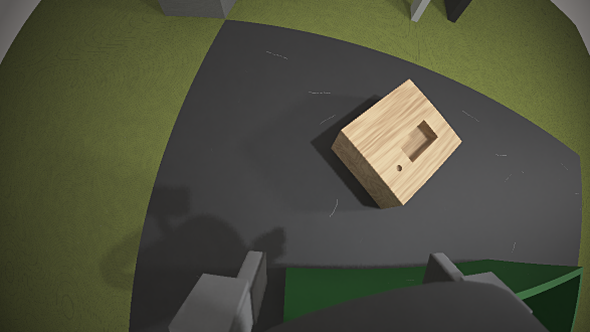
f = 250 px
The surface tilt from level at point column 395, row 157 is 0°.
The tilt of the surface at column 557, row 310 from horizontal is 90°.
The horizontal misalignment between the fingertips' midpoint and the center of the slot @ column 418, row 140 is 150 mm.
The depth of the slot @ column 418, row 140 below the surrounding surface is 15 mm.
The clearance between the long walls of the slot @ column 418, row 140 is 25 mm.
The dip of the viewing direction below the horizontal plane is 77°.
